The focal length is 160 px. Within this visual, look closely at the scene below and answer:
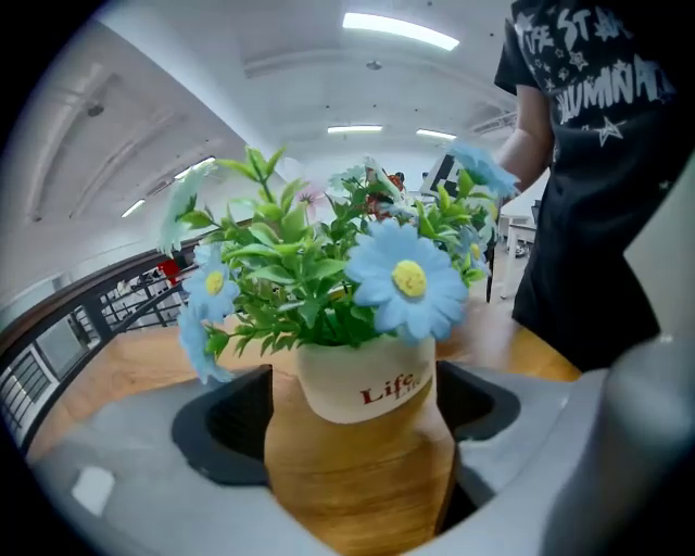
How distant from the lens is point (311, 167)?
383.5 cm
